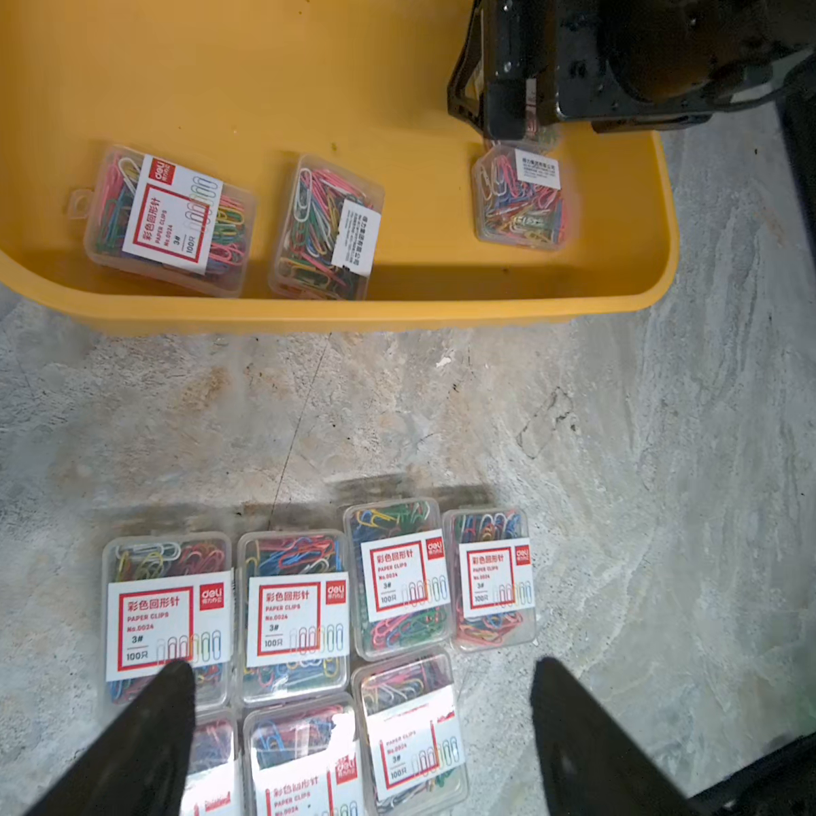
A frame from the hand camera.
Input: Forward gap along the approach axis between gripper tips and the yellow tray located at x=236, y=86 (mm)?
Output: 249 millimeters
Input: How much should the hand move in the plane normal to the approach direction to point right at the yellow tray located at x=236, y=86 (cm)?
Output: 7.1 centimeters left, 12.8 centimeters up
